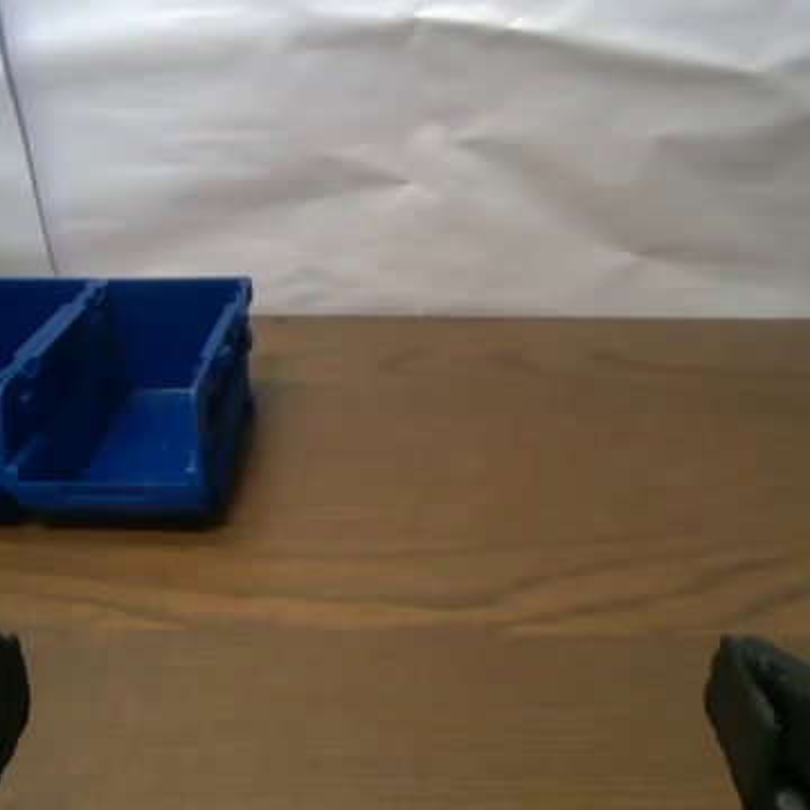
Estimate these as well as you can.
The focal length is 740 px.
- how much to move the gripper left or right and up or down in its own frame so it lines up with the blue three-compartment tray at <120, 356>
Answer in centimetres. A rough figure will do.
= left by 17, down by 12
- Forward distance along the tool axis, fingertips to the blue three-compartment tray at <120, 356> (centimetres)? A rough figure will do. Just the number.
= 36
